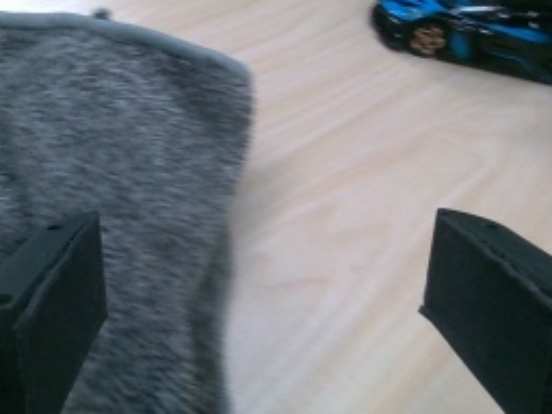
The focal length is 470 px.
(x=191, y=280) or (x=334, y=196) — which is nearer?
(x=191, y=280)

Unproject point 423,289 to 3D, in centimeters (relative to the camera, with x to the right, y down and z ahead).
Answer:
(5.5, 3.1, 18.4)

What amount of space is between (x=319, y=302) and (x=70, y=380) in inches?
4.25

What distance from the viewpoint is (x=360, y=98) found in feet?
0.837

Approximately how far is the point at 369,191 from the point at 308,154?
0.032 metres

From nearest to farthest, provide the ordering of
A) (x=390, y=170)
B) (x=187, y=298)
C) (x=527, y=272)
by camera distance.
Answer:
1. (x=527, y=272)
2. (x=187, y=298)
3. (x=390, y=170)

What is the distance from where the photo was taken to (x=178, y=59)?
165 millimetres

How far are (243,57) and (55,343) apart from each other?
218 mm

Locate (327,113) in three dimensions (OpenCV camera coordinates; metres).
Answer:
(0.025, -0.047, 0.242)

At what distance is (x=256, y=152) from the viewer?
0.215m

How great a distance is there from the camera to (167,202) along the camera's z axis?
15.7 cm

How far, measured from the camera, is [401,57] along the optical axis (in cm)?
28.8

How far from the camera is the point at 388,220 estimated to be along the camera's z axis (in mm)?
203

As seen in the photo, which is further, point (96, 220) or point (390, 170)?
point (390, 170)

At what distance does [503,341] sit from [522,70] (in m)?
0.254

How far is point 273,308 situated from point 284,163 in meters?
0.073

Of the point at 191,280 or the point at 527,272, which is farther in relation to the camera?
the point at 191,280

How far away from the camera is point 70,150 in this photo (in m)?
0.155

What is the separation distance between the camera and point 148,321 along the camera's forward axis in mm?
138

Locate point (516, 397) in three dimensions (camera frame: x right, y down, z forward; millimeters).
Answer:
(38, 30, 79)

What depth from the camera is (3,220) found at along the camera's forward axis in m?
0.158

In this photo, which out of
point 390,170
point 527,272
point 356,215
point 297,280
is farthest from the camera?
point 390,170

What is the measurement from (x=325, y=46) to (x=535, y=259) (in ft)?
0.735
